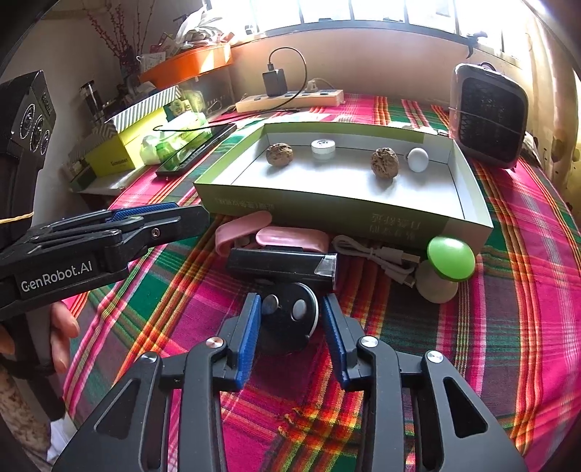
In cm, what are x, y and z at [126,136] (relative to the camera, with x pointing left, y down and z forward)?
(34.0, -22.4, 33.6)

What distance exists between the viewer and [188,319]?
139mm

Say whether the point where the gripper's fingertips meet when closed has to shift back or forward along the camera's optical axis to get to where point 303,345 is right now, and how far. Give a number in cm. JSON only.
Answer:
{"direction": "back", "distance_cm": 3.0}

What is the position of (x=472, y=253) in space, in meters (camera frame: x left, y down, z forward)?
(-0.109, 0.006, 0.099)

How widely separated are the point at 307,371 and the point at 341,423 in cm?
3.6

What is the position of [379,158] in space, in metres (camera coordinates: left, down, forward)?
(-0.085, -0.080, 0.187)

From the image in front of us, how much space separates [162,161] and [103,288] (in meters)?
0.260

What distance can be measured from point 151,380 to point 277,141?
292mm

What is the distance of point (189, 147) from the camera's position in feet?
1.188

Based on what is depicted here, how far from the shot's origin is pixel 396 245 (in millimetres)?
147

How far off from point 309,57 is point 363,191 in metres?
0.520

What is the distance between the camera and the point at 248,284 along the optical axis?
0.151 meters

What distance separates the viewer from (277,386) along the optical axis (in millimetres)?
103

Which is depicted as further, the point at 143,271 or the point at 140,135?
the point at 140,135

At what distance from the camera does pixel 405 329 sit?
0.111 m

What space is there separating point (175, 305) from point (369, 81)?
0.623 meters

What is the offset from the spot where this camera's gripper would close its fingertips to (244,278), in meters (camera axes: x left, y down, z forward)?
(0.029, -0.015, 0.007)

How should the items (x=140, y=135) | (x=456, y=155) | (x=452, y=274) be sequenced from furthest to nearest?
(x=140, y=135), (x=456, y=155), (x=452, y=274)

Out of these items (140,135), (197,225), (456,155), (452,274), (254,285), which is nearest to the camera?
(452,274)

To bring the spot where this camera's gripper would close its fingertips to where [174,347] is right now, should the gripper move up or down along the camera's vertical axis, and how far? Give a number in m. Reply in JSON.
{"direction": "down", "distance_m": 0.034}

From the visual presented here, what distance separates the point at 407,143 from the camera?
211mm

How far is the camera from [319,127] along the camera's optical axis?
0.796 ft

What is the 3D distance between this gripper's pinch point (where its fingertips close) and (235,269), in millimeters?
39

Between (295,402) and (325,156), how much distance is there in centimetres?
22.7

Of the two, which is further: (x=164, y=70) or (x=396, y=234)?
(x=164, y=70)

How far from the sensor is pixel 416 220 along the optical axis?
0.124m

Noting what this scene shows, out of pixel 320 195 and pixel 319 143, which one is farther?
pixel 319 143
